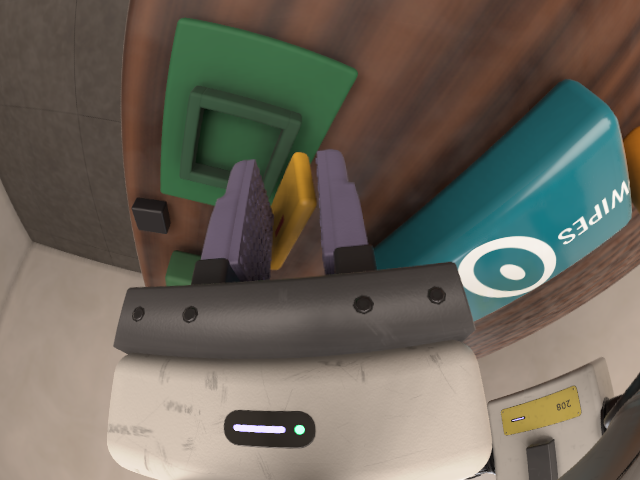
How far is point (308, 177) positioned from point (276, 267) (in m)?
0.052

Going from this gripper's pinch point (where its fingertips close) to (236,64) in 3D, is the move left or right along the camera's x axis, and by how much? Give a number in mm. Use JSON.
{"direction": "left", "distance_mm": 30}

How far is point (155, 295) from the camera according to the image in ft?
0.228

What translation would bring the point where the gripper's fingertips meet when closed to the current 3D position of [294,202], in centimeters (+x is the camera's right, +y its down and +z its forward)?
(0.2, 0.9, -1.1)

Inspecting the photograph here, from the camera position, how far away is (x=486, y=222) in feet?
0.537

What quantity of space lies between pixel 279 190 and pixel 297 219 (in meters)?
0.032

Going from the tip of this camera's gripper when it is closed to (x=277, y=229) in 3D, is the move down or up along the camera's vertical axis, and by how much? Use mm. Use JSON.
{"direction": "down", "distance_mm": 19}

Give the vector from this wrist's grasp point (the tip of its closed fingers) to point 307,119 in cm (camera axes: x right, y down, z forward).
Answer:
(0.5, -4.4, 2.4)

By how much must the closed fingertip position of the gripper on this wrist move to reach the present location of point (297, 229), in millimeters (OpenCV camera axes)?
(3, 20, -5)

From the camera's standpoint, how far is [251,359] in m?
0.060

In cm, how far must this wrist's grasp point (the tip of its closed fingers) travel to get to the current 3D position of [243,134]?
5.9

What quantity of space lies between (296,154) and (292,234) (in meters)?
0.037

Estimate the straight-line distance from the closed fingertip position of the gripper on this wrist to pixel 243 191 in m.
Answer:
0.032

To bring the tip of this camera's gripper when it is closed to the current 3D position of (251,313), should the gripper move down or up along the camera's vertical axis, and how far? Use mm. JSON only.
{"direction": "down", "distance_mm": 42}

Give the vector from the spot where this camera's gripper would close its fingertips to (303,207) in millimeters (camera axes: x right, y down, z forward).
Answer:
(6, 11, -16)

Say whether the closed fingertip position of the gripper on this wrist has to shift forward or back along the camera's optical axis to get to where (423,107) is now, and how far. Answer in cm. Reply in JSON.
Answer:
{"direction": "forward", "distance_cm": 2.9}

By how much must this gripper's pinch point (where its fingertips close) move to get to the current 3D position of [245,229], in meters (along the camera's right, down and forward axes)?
(-0.013, 0.021, -0.035)

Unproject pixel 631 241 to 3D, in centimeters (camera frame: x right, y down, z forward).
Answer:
(58.1, 0.3, 29.9)

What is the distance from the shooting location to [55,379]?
3.375ft

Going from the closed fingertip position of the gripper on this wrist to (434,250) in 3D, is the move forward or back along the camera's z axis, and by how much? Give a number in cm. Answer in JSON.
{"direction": "forward", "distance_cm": 6.7}
